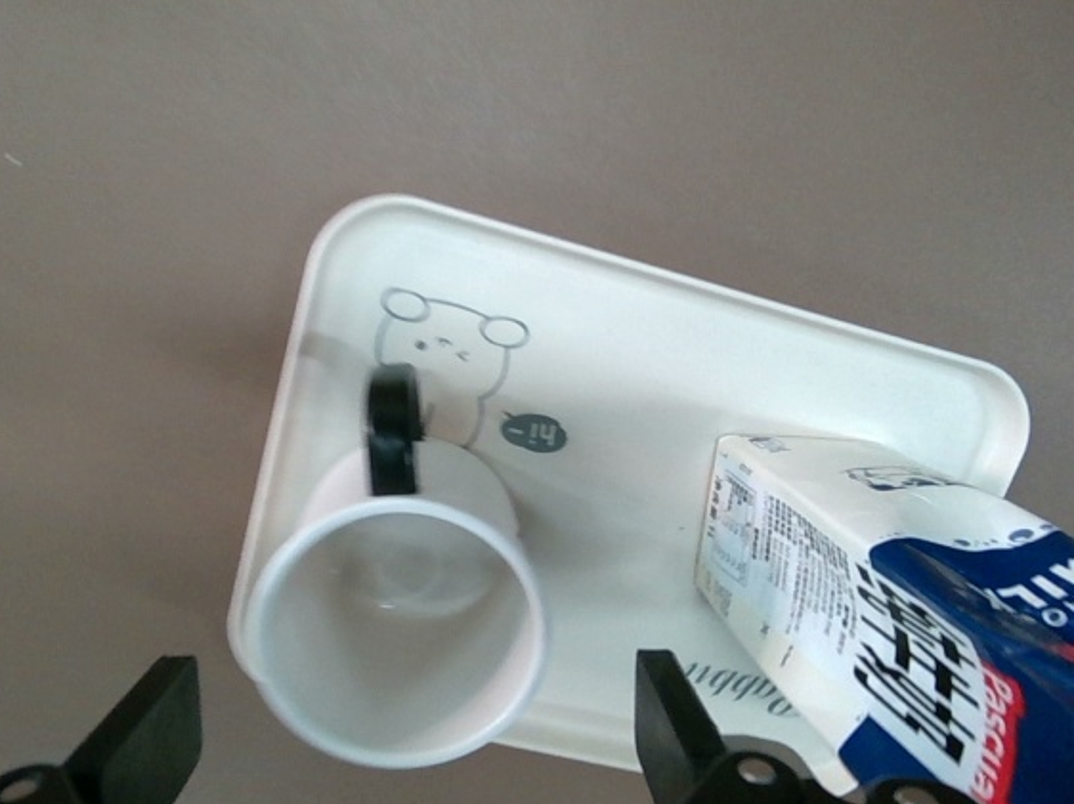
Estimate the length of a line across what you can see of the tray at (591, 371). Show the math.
Real size ≈ 22.2 cm
Opposite edges: (562, 754), (686, 277)
Size in the image = √((686 - 562)² + (754 - 277)²) = 493 px
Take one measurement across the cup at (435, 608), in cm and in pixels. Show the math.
Real size ≈ 9.1 cm
Opposite edges: (297, 529), (542, 669)
Size in the image = √((542 - 297)² + (669 - 529)²) = 282 px
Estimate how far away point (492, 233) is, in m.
0.288
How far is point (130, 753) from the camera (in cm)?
11.9
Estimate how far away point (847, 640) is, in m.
0.229
